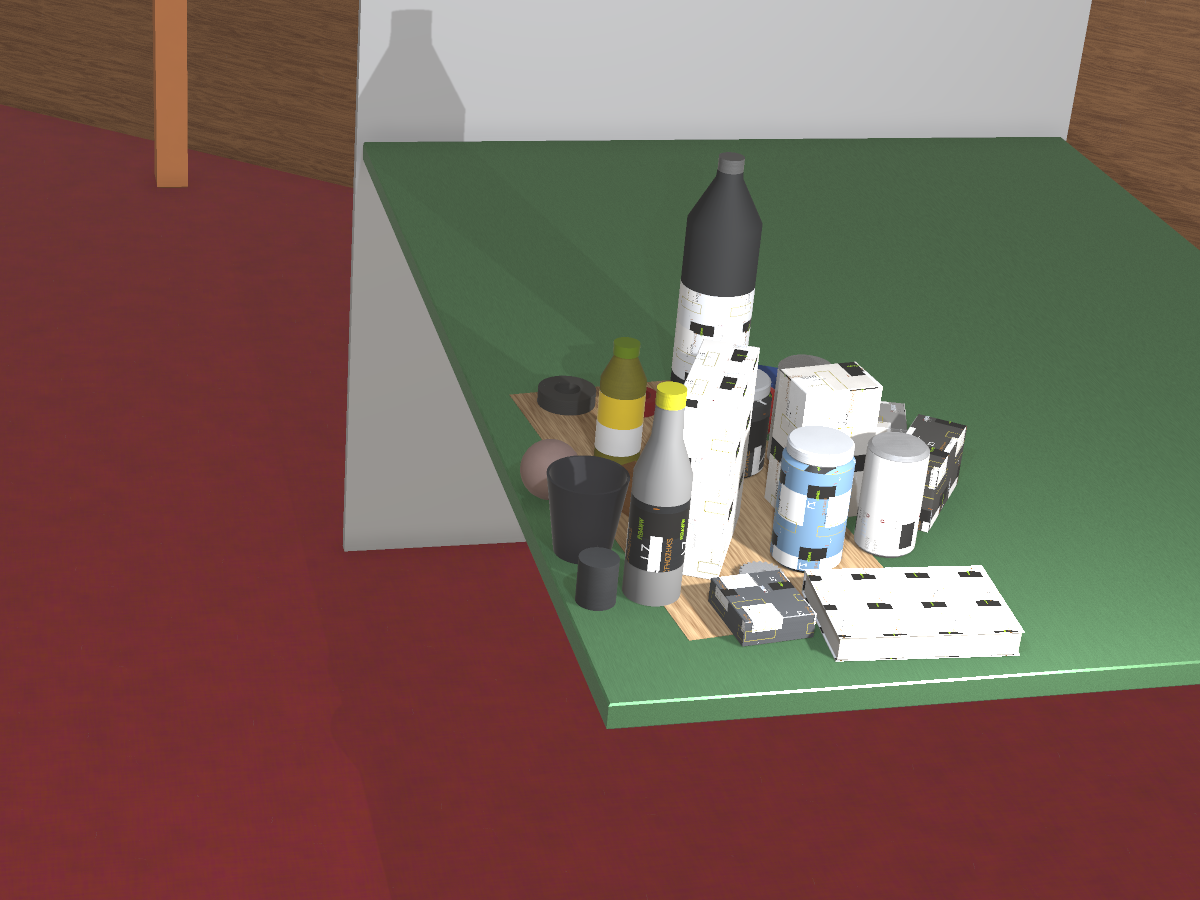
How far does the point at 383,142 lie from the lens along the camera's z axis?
11.210 ft

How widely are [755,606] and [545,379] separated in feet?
1.82

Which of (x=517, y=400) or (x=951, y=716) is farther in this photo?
(x=951, y=716)

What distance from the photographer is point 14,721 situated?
3.23 m

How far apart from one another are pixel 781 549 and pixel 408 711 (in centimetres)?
114.2

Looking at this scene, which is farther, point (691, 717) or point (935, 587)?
point (935, 587)

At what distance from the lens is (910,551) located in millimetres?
2388

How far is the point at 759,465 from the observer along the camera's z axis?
2.52 meters

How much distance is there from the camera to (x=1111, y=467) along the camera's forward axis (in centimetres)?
261.9

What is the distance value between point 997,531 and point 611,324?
646 millimetres

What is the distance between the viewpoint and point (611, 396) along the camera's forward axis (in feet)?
8.13

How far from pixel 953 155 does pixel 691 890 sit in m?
1.29

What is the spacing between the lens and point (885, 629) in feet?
7.21

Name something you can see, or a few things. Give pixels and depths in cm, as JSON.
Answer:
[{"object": "bottle", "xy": [621, 404], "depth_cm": 248.0}, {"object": "can", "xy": [891, 494], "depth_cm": 234.3}]

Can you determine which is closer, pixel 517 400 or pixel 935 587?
pixel 935 587

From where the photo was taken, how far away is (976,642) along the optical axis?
221.0 centimetres

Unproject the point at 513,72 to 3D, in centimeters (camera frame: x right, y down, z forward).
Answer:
(-13.3, -57.9, 341.8)

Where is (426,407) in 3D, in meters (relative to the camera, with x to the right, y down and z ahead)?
(-0.284, -0.070, 3.649)
